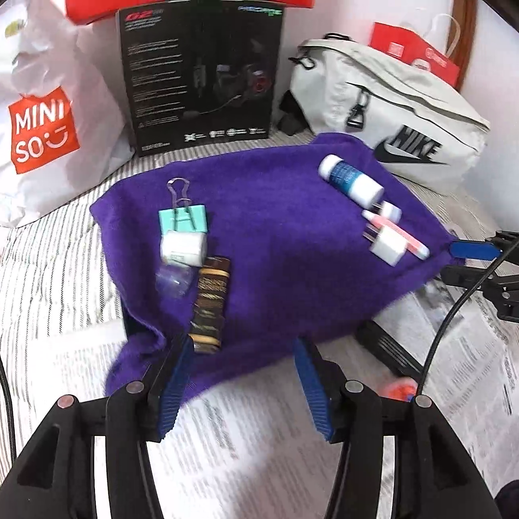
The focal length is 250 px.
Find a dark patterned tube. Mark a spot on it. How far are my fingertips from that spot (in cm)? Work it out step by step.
Where the fingertips would meet: pixel (243, 341), depth ≈ 13.1 cm
Dark patterned tube: pixel (210, 306), depth ≈ 17.8 cm
Ahead = object depth - fingertip depth = 17.8 - 13.1 = 4.7 cm
Right of the fingertips ≈ -2.4 cm
Down from the fingertips ≈ -1.4 cm
Straight-line distance = sqrt(ahead^2 + right^2 + down^2) = sqrt(4.7^2 + (-2.4)^2 + (-1.4)^2) = 5.5 cm
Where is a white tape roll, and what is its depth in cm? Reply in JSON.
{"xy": [184, 248], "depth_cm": 18.7}
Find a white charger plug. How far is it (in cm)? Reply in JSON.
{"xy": [388, 242], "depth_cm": 20.4}
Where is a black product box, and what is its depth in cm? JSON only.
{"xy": [200, 72], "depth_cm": 23.0}
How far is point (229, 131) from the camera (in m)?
0.32
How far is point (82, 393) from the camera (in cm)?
14.3
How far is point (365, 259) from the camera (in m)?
0.22
